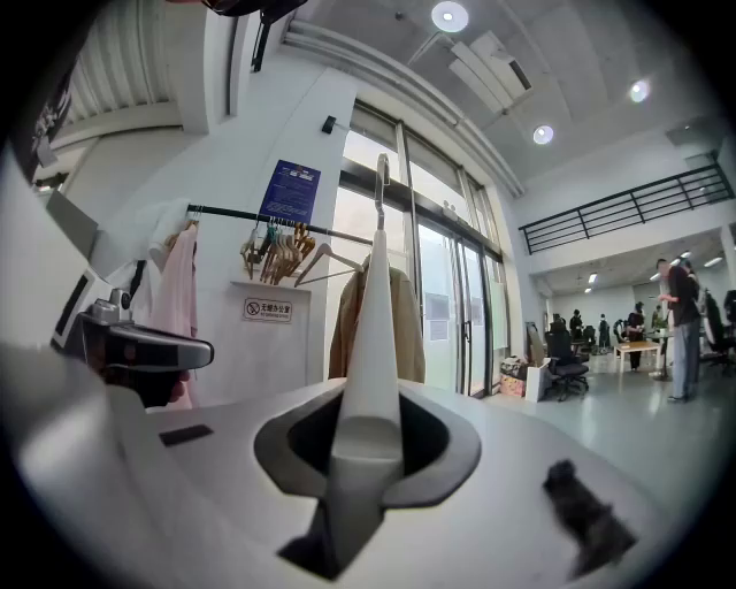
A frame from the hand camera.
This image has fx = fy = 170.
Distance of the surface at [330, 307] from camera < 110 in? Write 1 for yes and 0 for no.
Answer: 1
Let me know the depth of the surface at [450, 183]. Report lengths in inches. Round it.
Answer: 119 in
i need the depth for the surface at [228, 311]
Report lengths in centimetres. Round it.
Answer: 74 cm
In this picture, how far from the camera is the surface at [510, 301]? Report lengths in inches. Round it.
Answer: 114 in
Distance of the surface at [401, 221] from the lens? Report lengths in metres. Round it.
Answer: 1.96 m
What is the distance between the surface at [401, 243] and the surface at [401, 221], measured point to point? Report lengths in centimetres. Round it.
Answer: 30 cm
